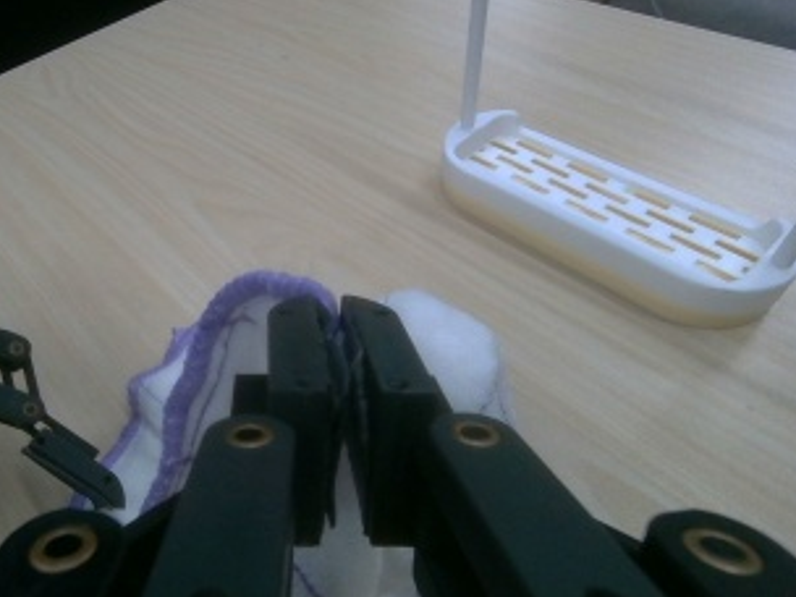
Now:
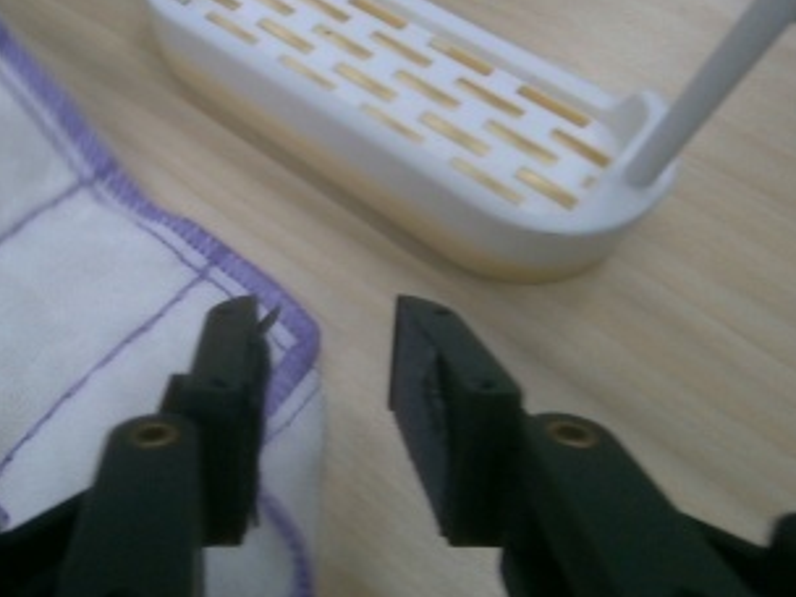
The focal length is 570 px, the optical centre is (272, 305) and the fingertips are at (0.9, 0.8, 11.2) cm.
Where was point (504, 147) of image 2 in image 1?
[683, 249]
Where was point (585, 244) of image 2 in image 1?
[749, 299]
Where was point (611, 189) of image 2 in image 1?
[762, 270]
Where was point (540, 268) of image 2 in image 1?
[717, 315]
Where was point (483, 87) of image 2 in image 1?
[664, 216]
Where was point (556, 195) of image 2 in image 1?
[723, 276]
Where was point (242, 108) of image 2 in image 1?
[505, 223]
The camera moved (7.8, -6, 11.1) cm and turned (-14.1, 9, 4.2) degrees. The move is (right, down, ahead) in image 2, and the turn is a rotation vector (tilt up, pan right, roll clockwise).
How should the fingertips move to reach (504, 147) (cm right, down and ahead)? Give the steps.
Match in image 1: (683, 249)
Lens distortion: too large to triangulate
Estimated depth: about 15.7 cm
Right of the camera = (x - centre x) * depth / focal length = (504 - 272) * 15.7 / 570 = 6.4 cm
Down from the camera = (y - centre y) * depth / focal length = (147 - 305) * 15.7 / 570 = -4.4 cm
From the fingertips = (right, down, depth) - fingertips = (6.4, -4.4, 15.7) - (0.9, 0.8, 11.2) = (5.5, -5.2, 4.5) cm
Between the fingers? no
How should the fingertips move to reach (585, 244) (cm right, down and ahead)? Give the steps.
Match in image 1: (749, 299)
Lens distortion: small
Without the rotation = (749, 299) rotated by (14.1, -9, -4.2) degrees = (621, 134)
Shift in y = 134 - 244 = -110 px
Pixels from centre = 134 - 305 = -171 px
Depth = (focal length * move down - pixels from centre * move ahead) / shift = (570 * (-6) - (-171) * 11.1) / (-110) = (-3420 - (-1898.1)) / (-110) = -1521.9 / (-110) = 13.8 cm
Right of the camera = (x - centre x) * depth / focal length = (585 - 272) * 13.8 / 570 = 7.6 cm
Down from the camera = (y - centre y) * depth / focal length = (244 - 305) * 13.8 / 570 = -1.5 cm
From the fingertips = (right, down, depth) - fingertips = (7.6, -1.5, 13.8) - (0.9, 0.8, 11.2) = (6.7, -2.3, 2.6) cm
Between the fingers? no
